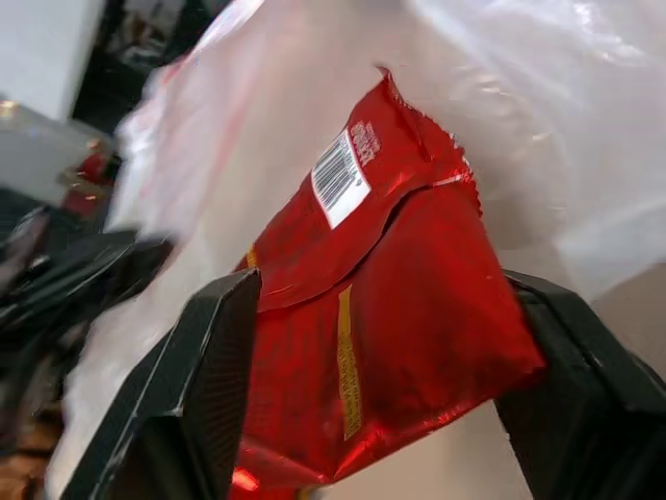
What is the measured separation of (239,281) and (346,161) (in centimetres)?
7.8

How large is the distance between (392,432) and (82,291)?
0.485 ft

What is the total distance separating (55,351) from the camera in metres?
0.186

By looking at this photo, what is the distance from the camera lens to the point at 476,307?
70 millimetres

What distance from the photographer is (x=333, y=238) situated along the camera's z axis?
0.137 m

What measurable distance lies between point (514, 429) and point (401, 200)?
6.0 cm

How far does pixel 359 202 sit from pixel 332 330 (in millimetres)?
42

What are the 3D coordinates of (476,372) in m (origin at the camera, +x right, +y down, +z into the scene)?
(0.025, 0.020, 0.067)

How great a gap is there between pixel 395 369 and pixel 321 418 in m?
0.031

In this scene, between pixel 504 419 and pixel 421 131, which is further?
pixel 421 131

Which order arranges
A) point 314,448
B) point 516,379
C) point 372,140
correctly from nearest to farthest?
point 516,379, point 314,448, point 372,140

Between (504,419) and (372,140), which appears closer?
(504,419)

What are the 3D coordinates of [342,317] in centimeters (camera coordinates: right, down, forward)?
(0.5, 1.9, 11.5)

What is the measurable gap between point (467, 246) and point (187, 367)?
0.054 m

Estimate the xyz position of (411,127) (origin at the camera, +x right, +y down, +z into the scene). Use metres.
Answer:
(0.026, -0.037, 0.124)

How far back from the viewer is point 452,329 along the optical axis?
0.071 meters

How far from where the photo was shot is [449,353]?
71mm

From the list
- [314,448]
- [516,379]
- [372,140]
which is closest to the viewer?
[516,379]

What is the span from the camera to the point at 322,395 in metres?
0.104

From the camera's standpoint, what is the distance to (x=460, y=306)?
0.235 ft

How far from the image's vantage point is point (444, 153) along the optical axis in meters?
0.109

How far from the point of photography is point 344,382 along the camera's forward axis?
0.099m
